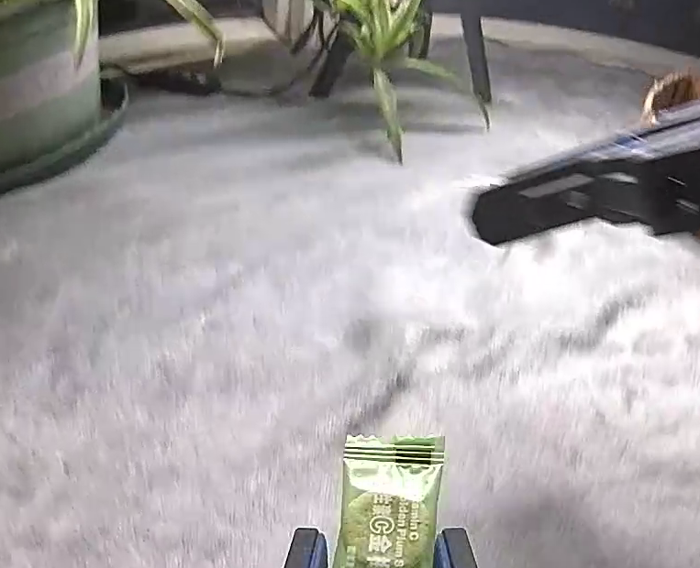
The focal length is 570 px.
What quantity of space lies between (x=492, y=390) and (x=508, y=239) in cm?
6.8

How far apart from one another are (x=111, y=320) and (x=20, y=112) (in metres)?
0.155

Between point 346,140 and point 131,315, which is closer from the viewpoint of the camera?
point 131,315

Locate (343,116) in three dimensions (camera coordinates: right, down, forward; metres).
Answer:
(-0.005, -0.113, 0.370)

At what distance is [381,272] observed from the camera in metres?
0.253

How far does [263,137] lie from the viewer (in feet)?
1.118

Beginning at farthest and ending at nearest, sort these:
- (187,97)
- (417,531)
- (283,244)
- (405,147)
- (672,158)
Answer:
(187,97) > (405,147) > (283,244) > (417,531) > (672,158)

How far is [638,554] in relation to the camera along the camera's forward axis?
0.158 metres

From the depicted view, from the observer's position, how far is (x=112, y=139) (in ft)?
1.115

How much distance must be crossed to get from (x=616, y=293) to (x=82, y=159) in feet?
1.026

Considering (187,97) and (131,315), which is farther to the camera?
(187,97)

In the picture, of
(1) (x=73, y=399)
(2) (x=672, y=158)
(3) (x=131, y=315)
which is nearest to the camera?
(2) (x=672, y=158)

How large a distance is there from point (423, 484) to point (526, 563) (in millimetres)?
65

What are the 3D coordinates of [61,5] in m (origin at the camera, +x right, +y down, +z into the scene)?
(-0.154, -0.159, 0.251)

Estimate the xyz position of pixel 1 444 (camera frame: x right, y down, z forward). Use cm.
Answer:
(-13.1, 5.3, 17.5)

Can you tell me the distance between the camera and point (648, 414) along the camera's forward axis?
204 millimetres

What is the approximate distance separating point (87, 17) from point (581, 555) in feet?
0.969

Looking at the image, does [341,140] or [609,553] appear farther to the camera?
[341,140]

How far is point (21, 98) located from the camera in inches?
10.62

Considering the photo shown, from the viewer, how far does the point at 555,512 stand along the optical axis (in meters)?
0.170

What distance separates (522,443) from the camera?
0.191 metres

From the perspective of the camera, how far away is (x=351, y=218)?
0.282 m

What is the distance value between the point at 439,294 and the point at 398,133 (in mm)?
124
